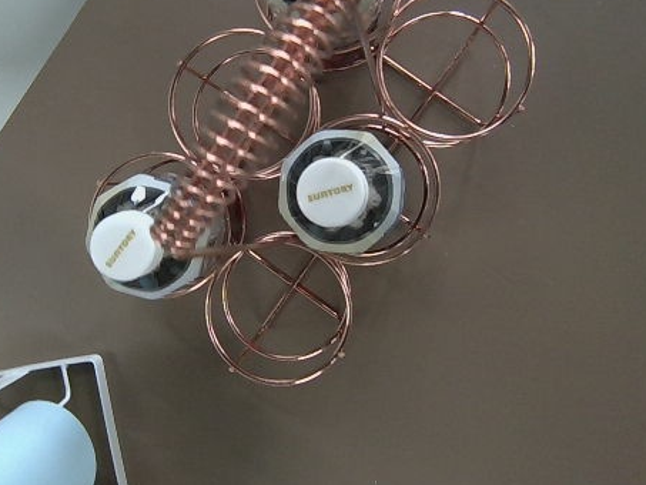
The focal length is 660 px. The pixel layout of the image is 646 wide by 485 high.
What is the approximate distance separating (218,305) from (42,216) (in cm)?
16.2

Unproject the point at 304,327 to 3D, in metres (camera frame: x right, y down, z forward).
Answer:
(-0.014, 0.065, 0.511)

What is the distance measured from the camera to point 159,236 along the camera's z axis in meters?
0.353

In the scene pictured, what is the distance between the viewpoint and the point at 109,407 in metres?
0.521

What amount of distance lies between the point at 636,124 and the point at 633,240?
83mm

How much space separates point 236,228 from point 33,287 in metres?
0.174

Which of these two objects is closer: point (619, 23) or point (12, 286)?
point (619, 23)

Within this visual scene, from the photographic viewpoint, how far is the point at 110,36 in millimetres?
513

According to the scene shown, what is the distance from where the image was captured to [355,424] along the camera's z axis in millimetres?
511

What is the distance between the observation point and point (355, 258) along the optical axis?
50.1 cm

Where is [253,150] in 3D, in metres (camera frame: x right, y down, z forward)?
(-0.036, -0.048, 0.339)

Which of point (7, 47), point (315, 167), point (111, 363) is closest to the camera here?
point (315, 167)

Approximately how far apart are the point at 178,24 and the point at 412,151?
0.684 ft

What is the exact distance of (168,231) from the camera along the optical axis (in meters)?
0.349

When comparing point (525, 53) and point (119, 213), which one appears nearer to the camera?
point (119, 213)

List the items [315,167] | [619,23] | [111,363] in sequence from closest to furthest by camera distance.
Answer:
[315,167]
[619,23]
[111,363]

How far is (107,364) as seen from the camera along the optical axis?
0.522 m

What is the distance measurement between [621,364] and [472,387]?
10.6 cm

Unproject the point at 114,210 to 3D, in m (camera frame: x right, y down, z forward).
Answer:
(-0.121, -0.019, 0.378)

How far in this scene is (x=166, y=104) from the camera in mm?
513

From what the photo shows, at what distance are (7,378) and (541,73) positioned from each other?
47.2cm

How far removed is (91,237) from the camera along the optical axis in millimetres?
362

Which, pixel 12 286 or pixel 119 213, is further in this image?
pixel 12 286
